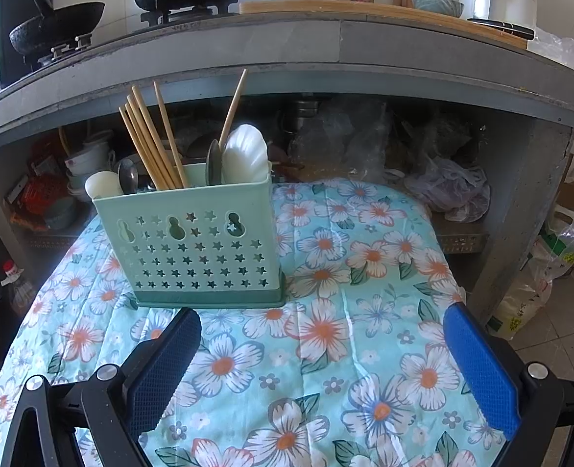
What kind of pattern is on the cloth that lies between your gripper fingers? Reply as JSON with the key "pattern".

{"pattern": "floral"}

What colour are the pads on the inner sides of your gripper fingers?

The pads on the inner sides of my gripper fingers are blue.

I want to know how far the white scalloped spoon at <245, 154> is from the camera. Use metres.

about 0.263 meters

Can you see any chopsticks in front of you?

Yes, there are several wooden chopsticks standing upright.

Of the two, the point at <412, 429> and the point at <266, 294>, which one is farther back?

the point at <266, 294>

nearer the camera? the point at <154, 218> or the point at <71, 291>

the point at <154, 218>

